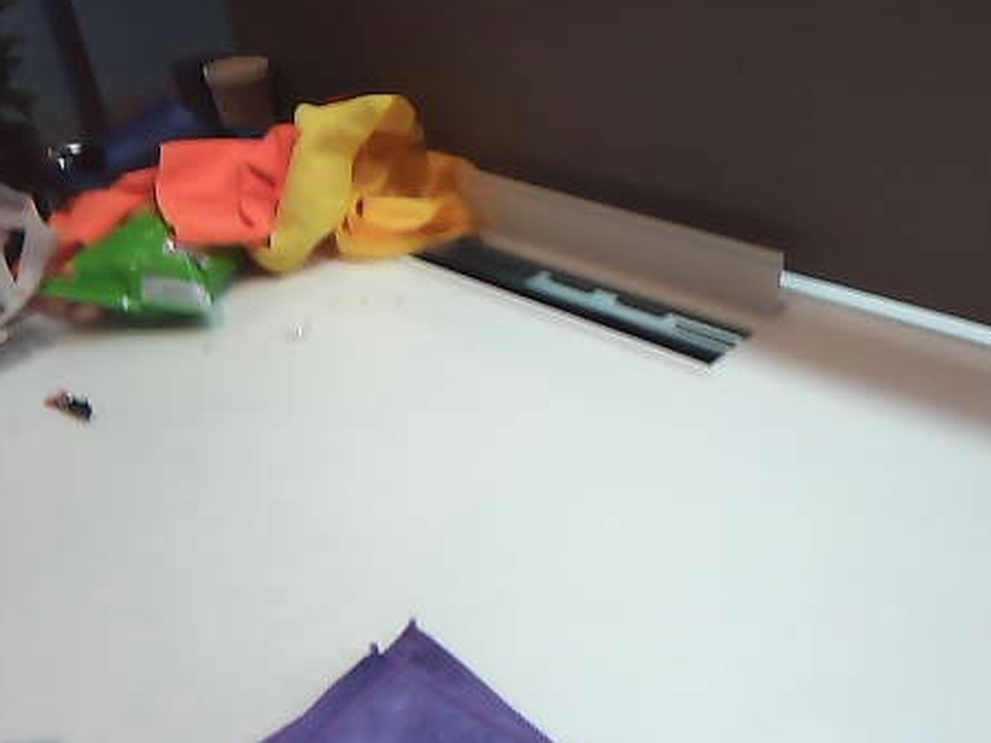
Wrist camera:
How far should the jaws open to grab the cloth near (220, 187)?
4 inches

From the camera, how far is the cloth near (220, 187)?
36 inches

